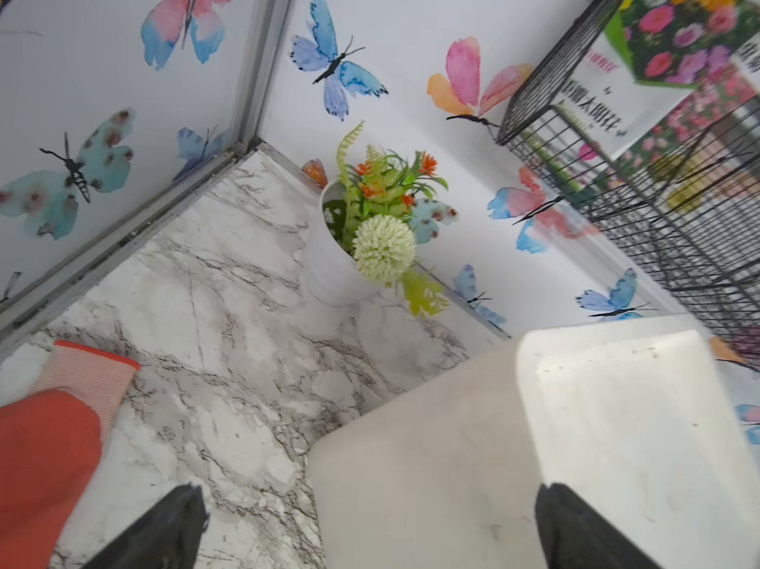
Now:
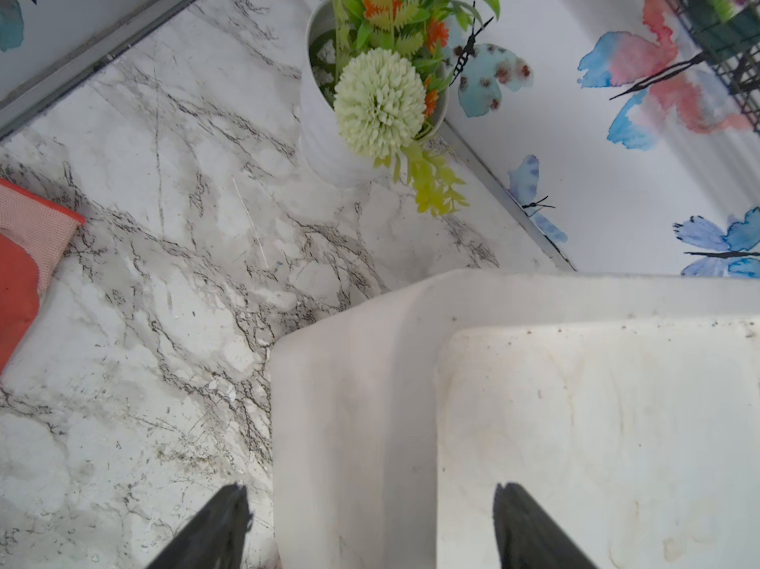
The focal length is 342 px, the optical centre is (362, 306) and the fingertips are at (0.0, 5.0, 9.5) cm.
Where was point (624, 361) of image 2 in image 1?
[598, 382]
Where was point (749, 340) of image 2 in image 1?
[655, 359]
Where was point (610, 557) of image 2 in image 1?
[643, 514]
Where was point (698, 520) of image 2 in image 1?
[679, 481]
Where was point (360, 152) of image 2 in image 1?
[376, 280]
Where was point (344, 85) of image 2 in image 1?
[363, 239]
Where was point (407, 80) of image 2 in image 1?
[405, 232]
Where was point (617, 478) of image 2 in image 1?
[624, 458]
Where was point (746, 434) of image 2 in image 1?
[679, 420]
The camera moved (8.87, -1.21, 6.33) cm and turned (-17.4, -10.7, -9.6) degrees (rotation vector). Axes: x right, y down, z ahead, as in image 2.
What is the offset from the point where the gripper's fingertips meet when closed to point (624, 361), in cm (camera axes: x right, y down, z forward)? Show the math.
In image 1: (598, 382)
Lens distortion: small
Corrected for the turn = (598, 382) rotated by (17.4, 10.7, 9.6) degrees = (684, 329)
Disparity in x = 684 - 624 = 60 px
Pixels from centre = 684 - 362 = 322 px
Depth = (focal length * move right - pixels from centre * move ahead) / disparity = (342 * 8.87 - 322 * 6.33) / 60 = (3033.54 - 2038.26) / 60 = 995.28 / 60 = 16.6 cm
Right of the camera ~ 12.7 cm
Down from the camera ~ 2.5 cm
From the fingertips = (right, down, depth) - fingertips = (12.7, 2.5, 16.6) - (0.0, 5.0, 9.5) = (12.7, -2.5, 7.1) cm
If I closed now, would that point be between the fingertips? no
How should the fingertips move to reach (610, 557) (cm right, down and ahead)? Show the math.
In image 1: (643, 514)
Lens distortion: small
Corrected for the turn = (643, 514) rotated by (17.4, 10.7, 9.6) degrees = (678, 460)
Disparity in y = 460 - 557 = -97 px
Pixels from centre = 460 - 306 = 154 px
Depth = (focal length * move down - pixels from centre * move ahead) / disparity = (342 * (-1.21) - 154 * 6.33) / (-97) = (-413.82 - 974.82) / (-97) = -1388.64 / (-97) = 14.3 cm
Right of the camera ~ 10.4 cm
Down from the camera ~ 9.8 cm
From the fingertips = (right, down, depth) - fingertips = (10.4, 9.8, 14.3) - (0.0, 5.0, 9.5) = (10.4, 4.8, 4.8) cm
If I closed now, would that point be between the fingertips? no
